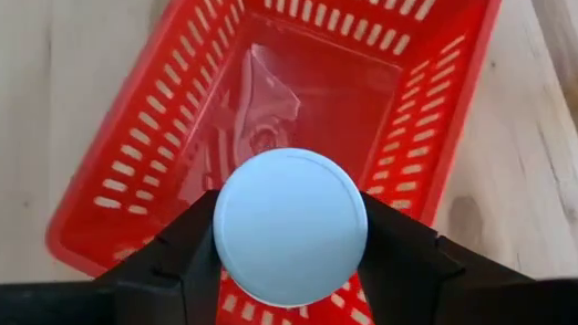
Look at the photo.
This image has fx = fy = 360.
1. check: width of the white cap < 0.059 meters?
yes
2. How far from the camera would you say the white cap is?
0.082 meters
